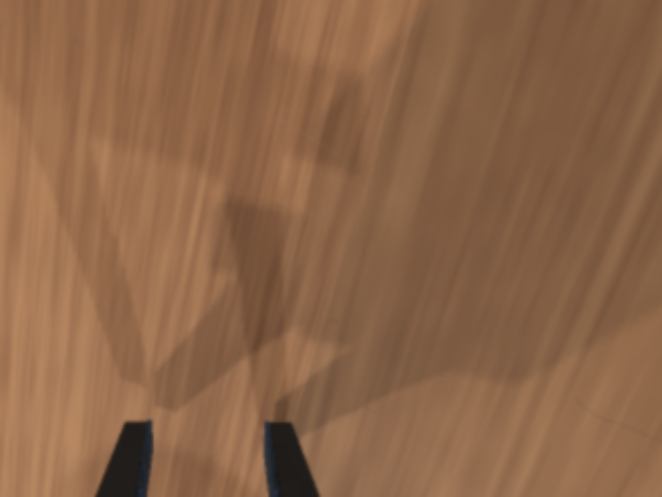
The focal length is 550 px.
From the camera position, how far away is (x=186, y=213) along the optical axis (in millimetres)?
137

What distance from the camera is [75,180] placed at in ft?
0.435

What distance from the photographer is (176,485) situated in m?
0.163

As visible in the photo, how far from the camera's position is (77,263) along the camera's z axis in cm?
14.0

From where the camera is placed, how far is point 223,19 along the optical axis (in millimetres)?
124

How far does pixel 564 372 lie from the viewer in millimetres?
154

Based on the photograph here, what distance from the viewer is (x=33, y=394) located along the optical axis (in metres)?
0.152

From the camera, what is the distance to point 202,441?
15.8 centimetres

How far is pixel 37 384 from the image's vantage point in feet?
0.495
